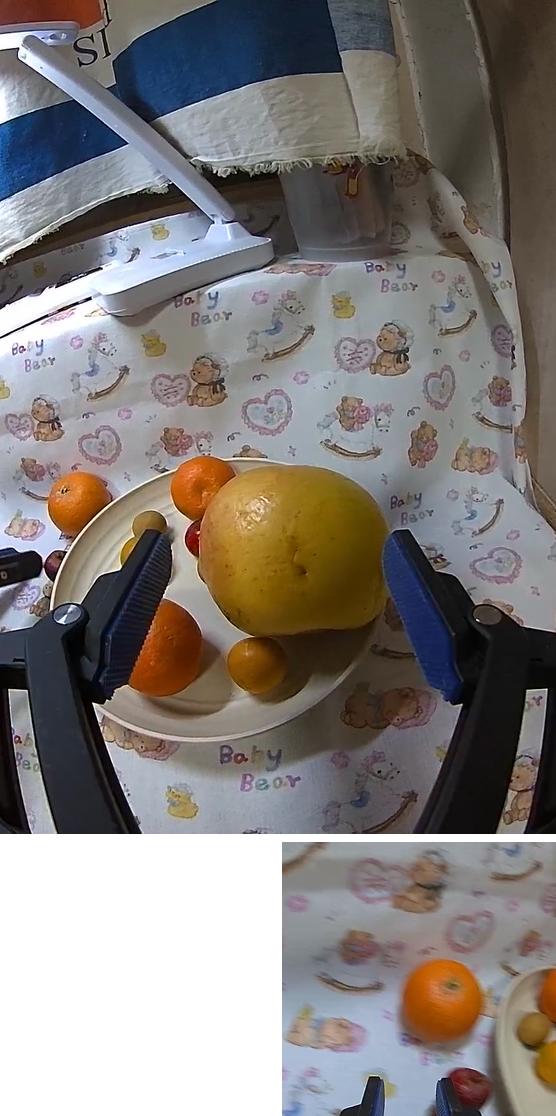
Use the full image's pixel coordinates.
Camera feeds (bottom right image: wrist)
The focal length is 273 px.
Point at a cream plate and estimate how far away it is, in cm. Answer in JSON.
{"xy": [506, 1074], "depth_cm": 13.1}
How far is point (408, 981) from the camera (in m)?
0.156
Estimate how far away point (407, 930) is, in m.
0.152
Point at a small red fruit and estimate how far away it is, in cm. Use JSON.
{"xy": [473, 1087], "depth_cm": 13.0}
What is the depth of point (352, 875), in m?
0.117
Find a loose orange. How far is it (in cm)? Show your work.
Location: (442, 999)
Endpoints: (441, 1044), (445, 959)
Size in the image = √((445 - 441)² + (1044 - 959)²) = 85 px
Physical size ≈ 4.9 cm
Distance from the camera = focal length · physical size / size in the image = 273 · 4.9 / 85 = 15.7 cm
